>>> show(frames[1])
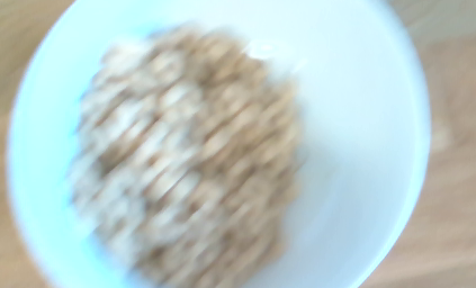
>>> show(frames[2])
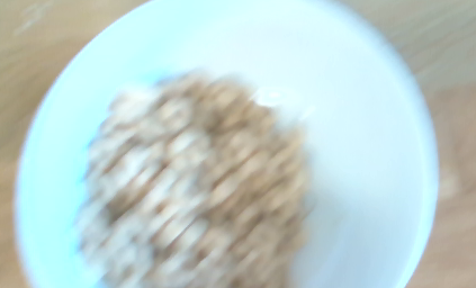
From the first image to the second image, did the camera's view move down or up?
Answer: up
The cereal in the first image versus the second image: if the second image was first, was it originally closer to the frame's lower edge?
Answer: yes
